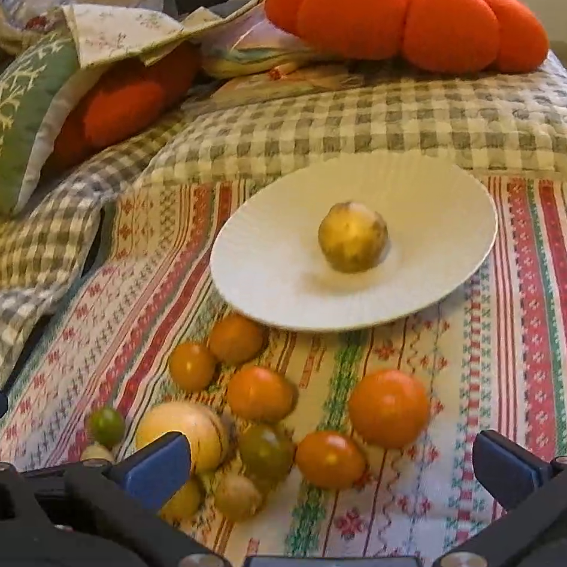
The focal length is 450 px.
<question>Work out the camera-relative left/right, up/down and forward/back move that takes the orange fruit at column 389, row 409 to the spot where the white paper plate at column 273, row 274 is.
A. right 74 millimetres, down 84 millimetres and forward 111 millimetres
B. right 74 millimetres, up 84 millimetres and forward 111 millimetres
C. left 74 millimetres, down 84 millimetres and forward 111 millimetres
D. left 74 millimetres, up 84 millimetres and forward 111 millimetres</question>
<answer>D.</answer>
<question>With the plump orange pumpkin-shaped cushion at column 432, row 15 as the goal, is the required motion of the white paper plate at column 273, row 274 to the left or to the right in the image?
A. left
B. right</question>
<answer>B.</answer>
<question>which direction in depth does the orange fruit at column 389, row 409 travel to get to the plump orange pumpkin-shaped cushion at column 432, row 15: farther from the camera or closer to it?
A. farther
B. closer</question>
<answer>A.</answer>
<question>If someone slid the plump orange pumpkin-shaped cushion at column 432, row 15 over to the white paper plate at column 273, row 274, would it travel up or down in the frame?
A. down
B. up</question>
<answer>A.</answer>
